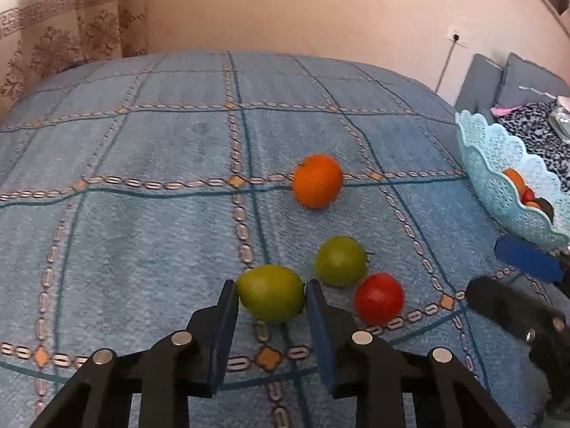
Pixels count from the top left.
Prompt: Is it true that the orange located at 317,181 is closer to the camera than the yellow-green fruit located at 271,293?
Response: No

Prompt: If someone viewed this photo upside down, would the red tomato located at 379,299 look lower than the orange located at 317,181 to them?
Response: No

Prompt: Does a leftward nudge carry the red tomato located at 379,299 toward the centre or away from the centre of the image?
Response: Toward the centre

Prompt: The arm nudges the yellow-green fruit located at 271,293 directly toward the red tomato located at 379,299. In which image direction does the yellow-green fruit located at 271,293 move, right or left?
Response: Right

